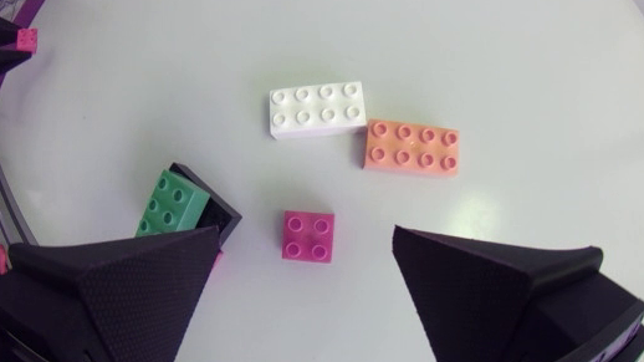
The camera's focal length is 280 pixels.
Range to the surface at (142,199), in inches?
I'd say 8.1in.
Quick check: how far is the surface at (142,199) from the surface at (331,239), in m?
It comes to 0.162m.
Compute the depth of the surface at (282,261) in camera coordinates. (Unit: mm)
It's about 192mm away.
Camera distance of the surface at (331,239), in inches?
That's 6.8in.
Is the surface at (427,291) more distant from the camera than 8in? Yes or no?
no
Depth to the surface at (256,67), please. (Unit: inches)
Close to 8.2in.
